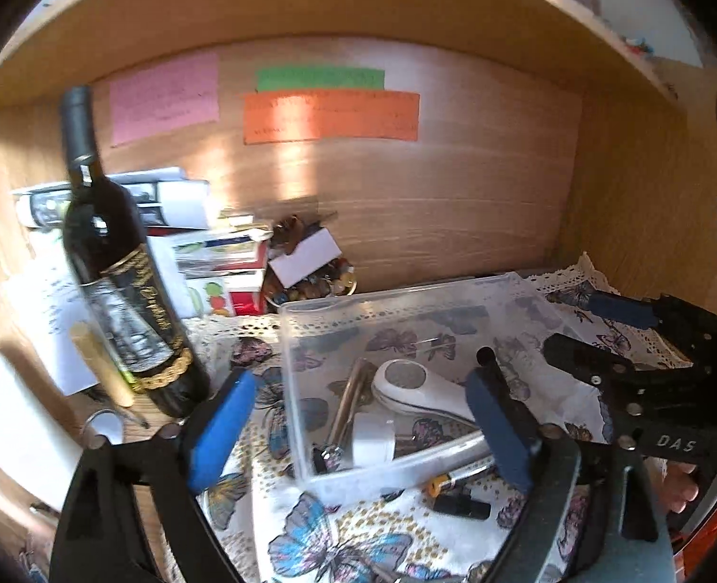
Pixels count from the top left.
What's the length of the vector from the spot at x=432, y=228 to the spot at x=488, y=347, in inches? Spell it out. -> Eight inches.
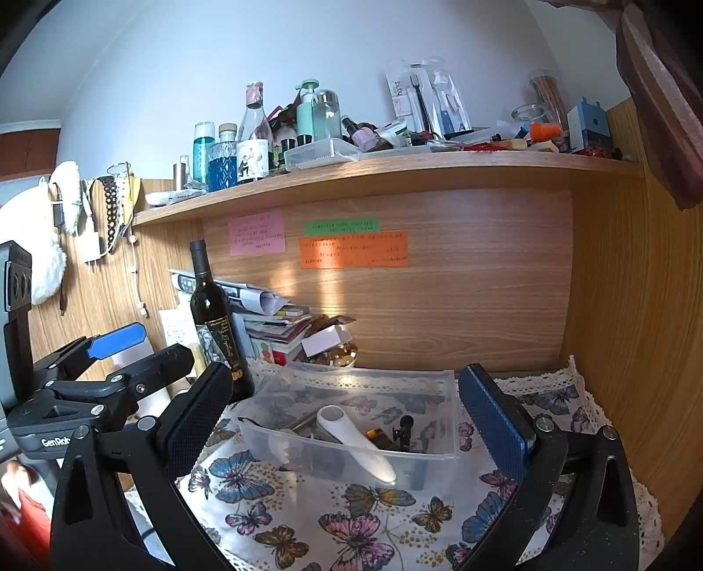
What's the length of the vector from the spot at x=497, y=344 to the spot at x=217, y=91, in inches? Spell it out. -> Thirty-three inches.
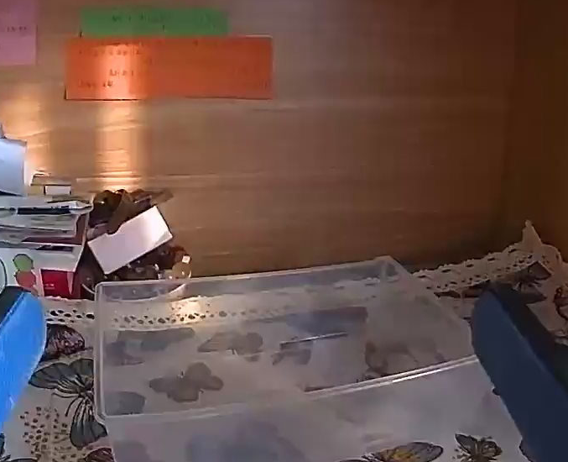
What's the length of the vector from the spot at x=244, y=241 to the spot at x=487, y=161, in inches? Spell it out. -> Thirteen inches.
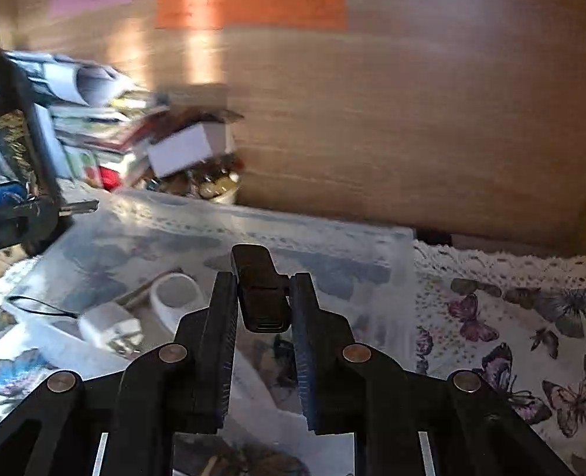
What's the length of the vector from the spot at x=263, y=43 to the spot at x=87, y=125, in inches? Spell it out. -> Eight inches.
